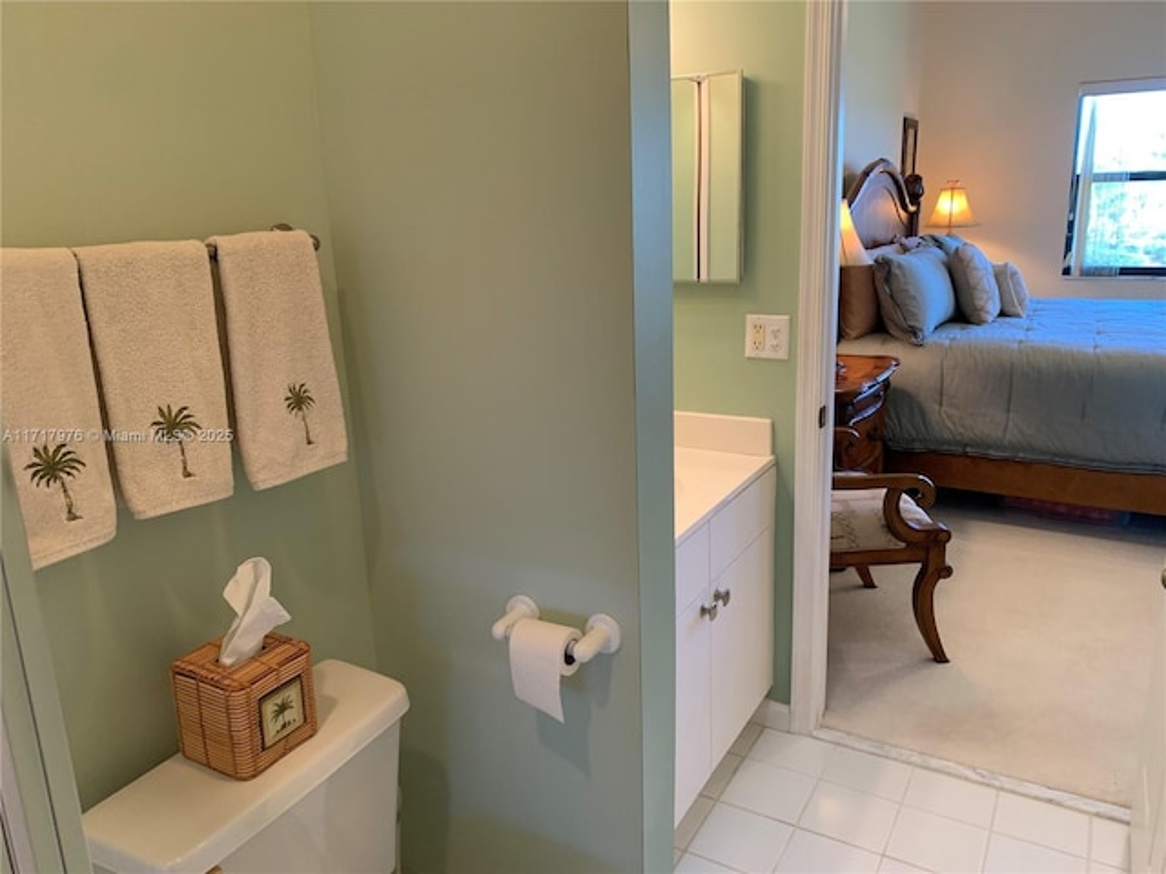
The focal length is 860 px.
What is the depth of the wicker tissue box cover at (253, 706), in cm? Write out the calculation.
Opposite edges: (265, 637), (265, 770)
Physical size ≈ 18.9 cm
Size in the image = 770 − 637 = 133 px
Distance from the camera = focal length × physical size / size in the image = 860 × 18.9 / 133 = 122.2 cm
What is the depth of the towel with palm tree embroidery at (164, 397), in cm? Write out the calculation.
Opposite edges: (139, 241), (186, 509)
Physical size ≈ 35.7 cm
Size in the image = √((186 − 139)² + (509 − 241)²) = 272 px
Distance from the camera = focal length × physical size / size in the image = 860 × 35.7 / 272 = 112.9 cm
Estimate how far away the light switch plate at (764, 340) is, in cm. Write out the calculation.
Opposite edges: (767, 314), (767, 359)
Physical size ≈ 11.4 cm
Size in the image = 359 − 314 = 45 px
Distance from the camera = focal length × physical size / size in the image = 860 × 11.4 / 45 = 217.9 cm
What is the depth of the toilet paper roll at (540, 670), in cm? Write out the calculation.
Opposite edges: (551, 622), (534, 708)
Physical size ≈ 13.8 cm
Size in the image = √((551 − 534)² + (708 − 622)²) = 88 px
Distance from the camera = focal length × physical size / size in the image = 860 × 13.8 / 88 = 134.9 cm
